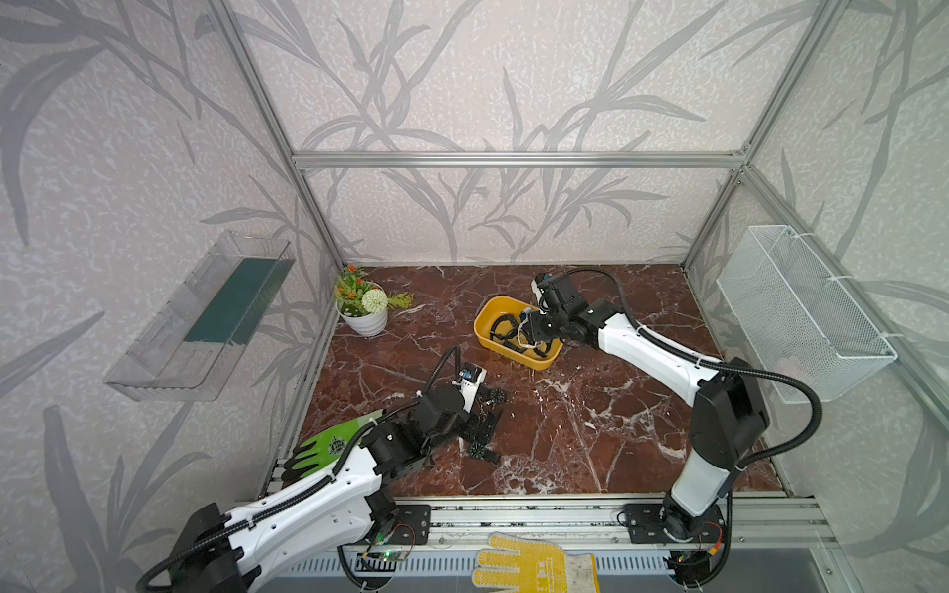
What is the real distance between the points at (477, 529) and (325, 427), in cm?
42.9
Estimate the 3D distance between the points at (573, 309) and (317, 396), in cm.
70.1
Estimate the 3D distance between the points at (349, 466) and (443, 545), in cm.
34.7
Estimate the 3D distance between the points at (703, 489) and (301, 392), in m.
0.96
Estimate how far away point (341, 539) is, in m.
0.59
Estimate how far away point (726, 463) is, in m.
0.48
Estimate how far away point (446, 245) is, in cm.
121.5
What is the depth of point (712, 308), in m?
1.15
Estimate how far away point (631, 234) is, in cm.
119.1
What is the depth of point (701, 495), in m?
0.59
